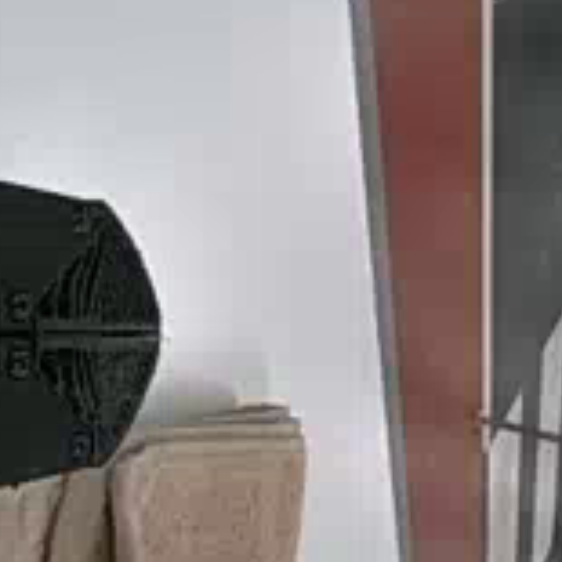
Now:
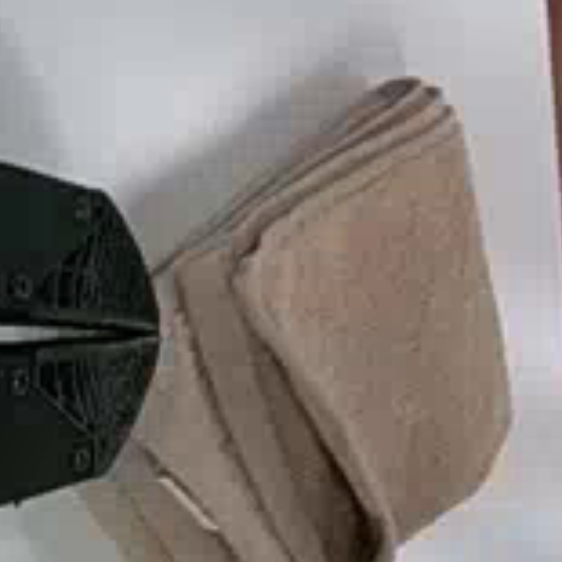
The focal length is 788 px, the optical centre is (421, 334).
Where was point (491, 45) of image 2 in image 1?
[314, 327]
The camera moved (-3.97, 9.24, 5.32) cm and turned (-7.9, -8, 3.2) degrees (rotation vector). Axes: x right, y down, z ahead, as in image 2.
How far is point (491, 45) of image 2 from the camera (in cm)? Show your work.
Same point in image 1: (314, 327)
Lens distortion: small
Corrected for the turn = (314, 327) rotated by (7.9, 8, -3.2) degrees = (421, 221)
Disparity in y = 221 - 45 = 176 px
Pixels from centre = 221 - 334 = -113 px
Depth = (focal length · move down - pixels from centre · move ahead) / disparity = (788 · 9.24 - (-113) · 5.32) / 176 = (7281.12 - (-601.16)) / 176 = 7882.28 / 176 = 44.8 cm
